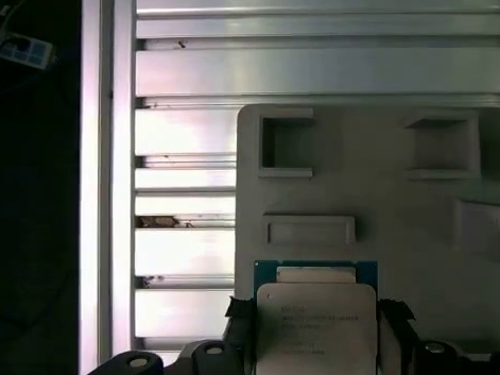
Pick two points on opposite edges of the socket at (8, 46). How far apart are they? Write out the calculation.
Real size ≈ 7.0 cm
Edge pixels: (5, 58), (13, 33)
Size in pixels = sqrt((13 - 5)^2 + (58 - 33)^2) = 26 px
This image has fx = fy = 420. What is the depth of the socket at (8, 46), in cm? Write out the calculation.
Distance = focal length * real size / size in pixels = 420 * 7.0 / 26 = 113.1 cm
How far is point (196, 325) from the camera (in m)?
0.275
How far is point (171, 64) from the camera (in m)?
0.283
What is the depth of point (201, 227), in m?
0.277
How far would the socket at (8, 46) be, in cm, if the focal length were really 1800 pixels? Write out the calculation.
Distance = focal length * real size / size in pixels = 1800 * 7.0 / 26 = 484.6 cm
